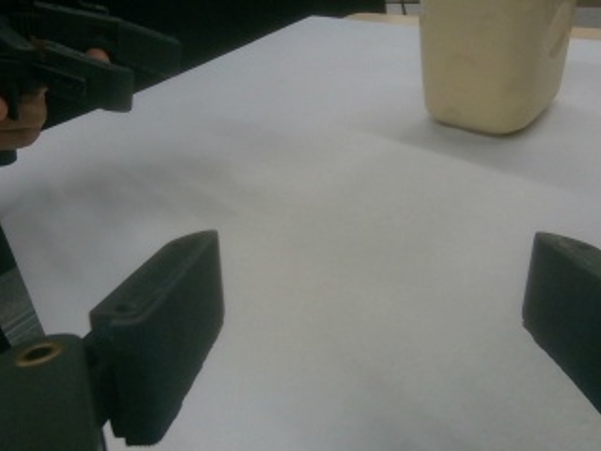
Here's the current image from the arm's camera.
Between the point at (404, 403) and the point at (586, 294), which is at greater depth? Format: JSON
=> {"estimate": "point at (404, 403)"}
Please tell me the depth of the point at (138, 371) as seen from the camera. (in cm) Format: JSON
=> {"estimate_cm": 6.7}
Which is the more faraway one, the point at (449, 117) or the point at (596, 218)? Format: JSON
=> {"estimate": "point at (449, 117)"}
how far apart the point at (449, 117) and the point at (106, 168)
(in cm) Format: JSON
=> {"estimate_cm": 30.4}
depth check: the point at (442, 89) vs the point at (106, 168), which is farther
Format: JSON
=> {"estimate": "point at (106, 168)"}
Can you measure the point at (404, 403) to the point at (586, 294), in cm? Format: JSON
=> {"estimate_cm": 10.7}
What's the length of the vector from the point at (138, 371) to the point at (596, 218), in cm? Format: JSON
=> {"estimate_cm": 23.6}
